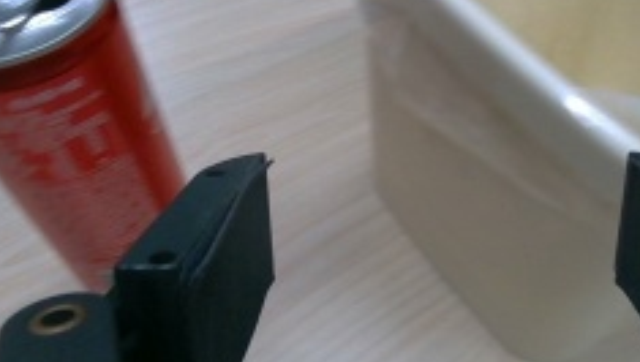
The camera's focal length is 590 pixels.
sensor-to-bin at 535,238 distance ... 7 in
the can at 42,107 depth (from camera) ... 7 in
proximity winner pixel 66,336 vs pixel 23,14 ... pixel 66,336
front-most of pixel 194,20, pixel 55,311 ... pixel 55,311
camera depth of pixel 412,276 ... 11 in
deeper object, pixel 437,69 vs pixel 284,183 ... pixel 284,183
